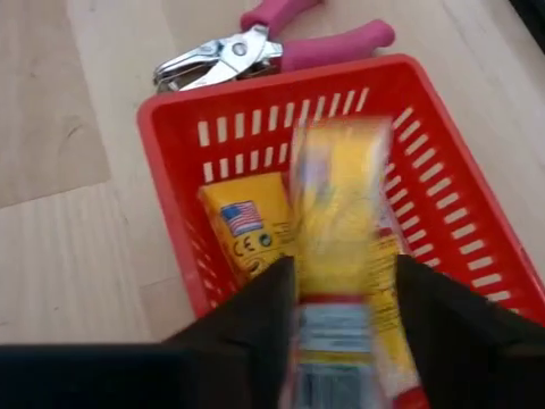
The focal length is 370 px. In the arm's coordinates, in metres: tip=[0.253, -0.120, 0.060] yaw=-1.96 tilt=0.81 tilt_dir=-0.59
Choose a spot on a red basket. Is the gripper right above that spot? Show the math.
Red basket: at (214, 128)
Going straight down, the gripper lands at: (339, 271)
Offset right in the image ≈ -0.043 m
Offset up in the image ≈ 0.054 m
Image right, in the arm's axes = (cos(yaw), sin(yaw)) = (cos(-1.96), sin(-1.96)) = (-0.379, -0.925)
Image up, in the arm's axes = (-sin(yaw), cos(yaw)) = (0.925, -0.379)
Move = offset right × image right + offset up × image up = -0.043 × (-0.379, -0.925) + 0.054 × (0.925, -0.379) = (0.066, 0.019) m
Target = tip + move = (0.253, -0.120) + (0.066, 0.019) = (0.319, -0.101) m
Length of the move = √(0.066² + 0.019²) = 0.069 m
Lined up (within 0.02 m)? 0.069 ≥ 0.02, so no
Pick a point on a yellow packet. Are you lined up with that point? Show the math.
Yellow packet: at (246, 205)
Going straight down, the gripper lands at: (339, 271)
Offset right in the image ≈ -0.028 m
Offset up in the image ≈ 0.033 m
Image right, in the arm's axes = (cos(yaw), sin(yaw)) = (cos(-1.96), sin(-1.96)) = (-0.379, -0.925)
Image up, in the arm's axes = (-sin(yaw), cos(yaw)) = (0.925, -0.379)
Move = offset right × image right + offset up × image up = -0.028 × (-0.379, -0.925) + 0.033 × (0.925, -0.379) = (0.041, 0.013) m
Target = tip + move = (0.253, -0.120) + (0.041, 0.013) = (0.294, -0.107) m
Length of the move = √(0.041² + 0.013²) = 0.043 m
Lined up (within 0.02 m)? 0.043 ≥ 0.02, so no
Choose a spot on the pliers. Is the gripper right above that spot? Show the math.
Pliers: at (242, 56)
Going straight down, the gripper lands at: (339, 271)
Offset right in the image ≈ -0.036 m
Offset up in the image ≈ 0.118 m
Image right, in the arm's axes = (cos(yaw), sin(yaw)) = (cos(-1.96), sin(-1.96)) = (-0.379, -0.925)
Image up, in the arm's axes = (-sin(yaw), cos(yaw)) = (0.925, -0.379)
Move = offset right × image right + offset up × image up = -0.036 × (-0.379, -0.925) + 0.118 × (0.925, -0.379) = (0.123, -0.011) m
Target = tip + move = (0.253, -0.120) + (0.123, -0.011) = (0.376, -0.131) m
Length of the move = √(0.123² + (-0.011)²) = 0.123 m
Lined up (within 0.02 m)? 0.123 ≥ 0.02, so no
